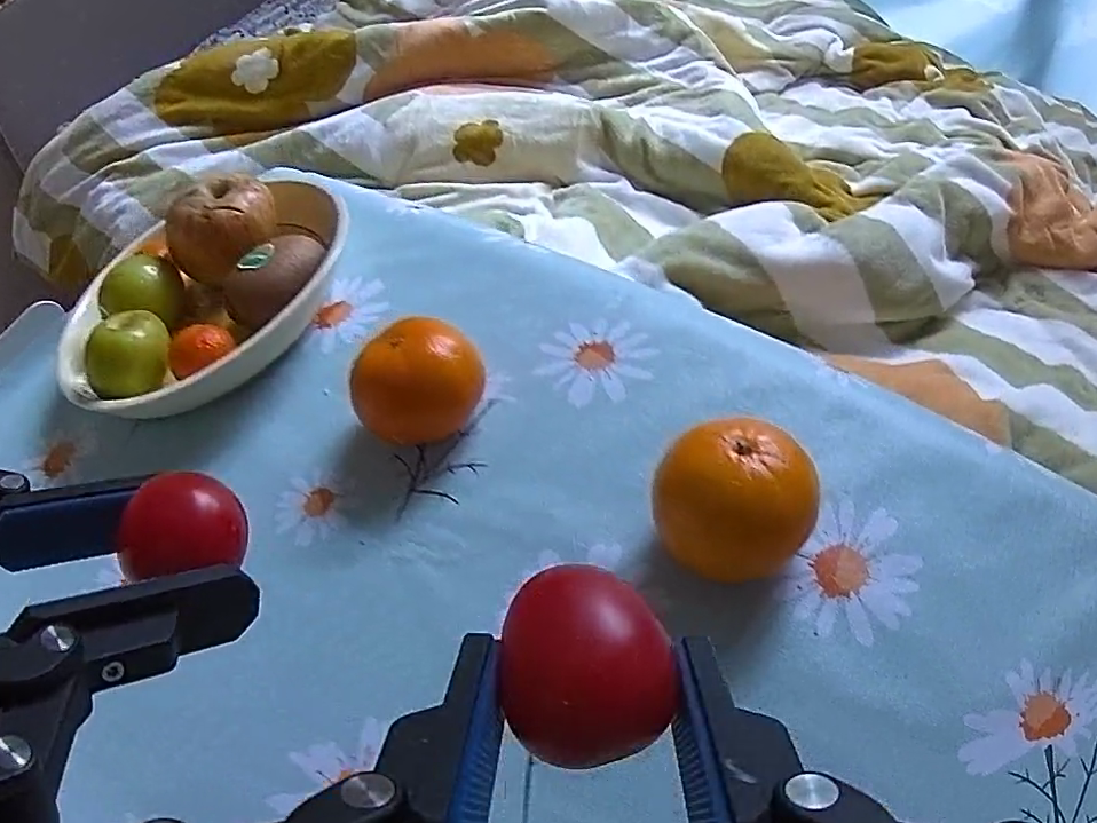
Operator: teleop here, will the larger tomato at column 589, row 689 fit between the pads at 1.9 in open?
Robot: Yes.
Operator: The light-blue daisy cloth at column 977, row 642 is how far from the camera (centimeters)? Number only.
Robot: 22.4
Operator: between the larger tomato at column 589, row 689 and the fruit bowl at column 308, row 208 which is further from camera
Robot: fruit bowl
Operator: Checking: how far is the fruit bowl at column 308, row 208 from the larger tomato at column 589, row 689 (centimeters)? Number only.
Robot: 39.7
